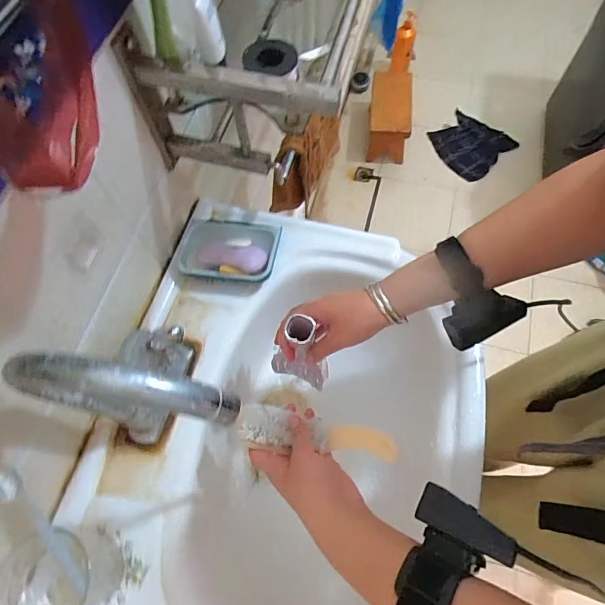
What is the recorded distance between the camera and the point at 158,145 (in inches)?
20.11

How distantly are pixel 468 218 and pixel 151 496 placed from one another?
6.181 feet

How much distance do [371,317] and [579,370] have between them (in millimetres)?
273

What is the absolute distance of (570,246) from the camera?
1.146ft

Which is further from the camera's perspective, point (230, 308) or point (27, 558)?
point (230, 308)

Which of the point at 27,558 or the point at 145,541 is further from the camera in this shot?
the point at 145,541

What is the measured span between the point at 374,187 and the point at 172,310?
154.9 centimetres

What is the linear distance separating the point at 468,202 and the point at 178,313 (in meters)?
1.730

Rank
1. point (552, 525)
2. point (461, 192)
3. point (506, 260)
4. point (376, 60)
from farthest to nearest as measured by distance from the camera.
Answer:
1. point (376, 60)
2. point (461, 192)
3. point (552, 525)
4. point (506, 260)

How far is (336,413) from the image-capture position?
60.3 cm

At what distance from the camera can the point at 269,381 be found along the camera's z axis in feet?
2.164

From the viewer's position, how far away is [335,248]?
1.943 feet

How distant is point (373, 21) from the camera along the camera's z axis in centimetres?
130.4

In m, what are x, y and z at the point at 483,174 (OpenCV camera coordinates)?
(0.828, -0.584, 1.843)

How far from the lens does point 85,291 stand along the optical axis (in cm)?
43.1

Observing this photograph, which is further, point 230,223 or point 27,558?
point 230,223

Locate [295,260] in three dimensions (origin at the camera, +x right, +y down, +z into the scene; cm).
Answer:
(-1.0, -6.1, 59.3)

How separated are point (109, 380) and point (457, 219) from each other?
1.986 m

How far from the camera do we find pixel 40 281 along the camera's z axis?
0.370 m

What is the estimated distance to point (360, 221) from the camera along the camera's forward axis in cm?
195.0

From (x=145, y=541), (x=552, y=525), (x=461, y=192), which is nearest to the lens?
(x=145, y=541)

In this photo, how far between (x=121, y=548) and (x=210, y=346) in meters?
0.245

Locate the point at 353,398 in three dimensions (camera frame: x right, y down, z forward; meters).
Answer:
(0.075, 0.142, 0.598)
